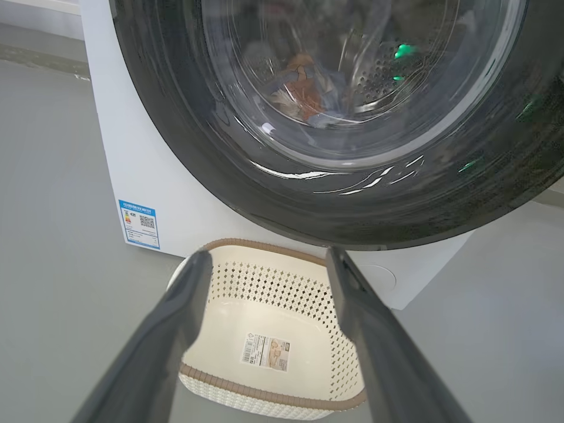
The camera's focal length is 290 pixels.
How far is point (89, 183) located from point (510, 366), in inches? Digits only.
39.7
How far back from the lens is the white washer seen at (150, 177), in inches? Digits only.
17.7
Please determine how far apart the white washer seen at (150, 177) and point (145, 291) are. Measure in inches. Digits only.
8.5
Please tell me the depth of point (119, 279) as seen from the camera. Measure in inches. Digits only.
20.6
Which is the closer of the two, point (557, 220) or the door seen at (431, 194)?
door seen at (431, 194)
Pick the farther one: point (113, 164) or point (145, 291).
point (145, 291)
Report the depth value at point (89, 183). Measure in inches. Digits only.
26.7
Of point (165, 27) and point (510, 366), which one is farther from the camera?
point (510, 366)
